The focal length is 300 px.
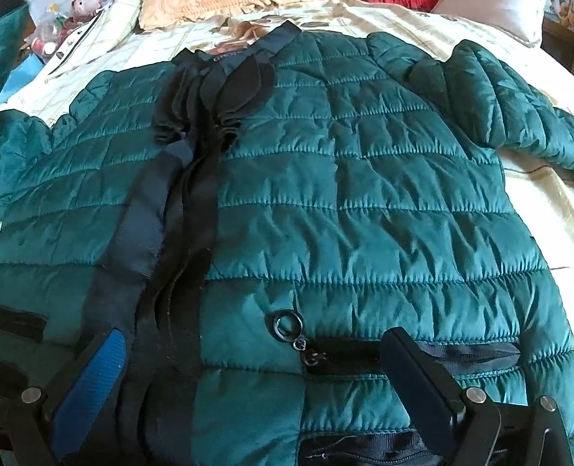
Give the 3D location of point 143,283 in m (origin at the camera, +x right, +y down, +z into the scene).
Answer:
(-0.078, 0.027, 0.150)

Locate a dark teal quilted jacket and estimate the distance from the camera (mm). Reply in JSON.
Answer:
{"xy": [344, 199], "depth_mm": 170}

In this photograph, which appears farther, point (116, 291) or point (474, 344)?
point (116, 291)

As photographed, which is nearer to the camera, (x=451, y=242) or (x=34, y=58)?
(x=451, y=242)

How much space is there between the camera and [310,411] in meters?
0.11

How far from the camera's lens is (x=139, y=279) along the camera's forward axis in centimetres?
15.1

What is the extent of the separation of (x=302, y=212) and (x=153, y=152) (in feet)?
0.43

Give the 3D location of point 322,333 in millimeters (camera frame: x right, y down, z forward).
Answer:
(16, 43, 125)

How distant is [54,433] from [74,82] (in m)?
0.72

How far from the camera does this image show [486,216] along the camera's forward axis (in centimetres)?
15.5

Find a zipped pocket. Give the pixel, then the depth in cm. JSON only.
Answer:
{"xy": [348, 357], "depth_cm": 11.9}

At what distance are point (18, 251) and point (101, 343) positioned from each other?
177mm

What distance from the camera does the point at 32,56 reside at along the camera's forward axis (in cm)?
65.1

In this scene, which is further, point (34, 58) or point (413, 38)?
point (34, 58)

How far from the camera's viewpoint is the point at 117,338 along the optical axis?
9.6 centimetres

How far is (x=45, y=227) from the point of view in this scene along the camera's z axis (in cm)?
18.1

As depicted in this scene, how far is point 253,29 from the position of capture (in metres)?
0.41

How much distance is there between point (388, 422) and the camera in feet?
0.33

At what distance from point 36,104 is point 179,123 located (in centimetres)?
58.8
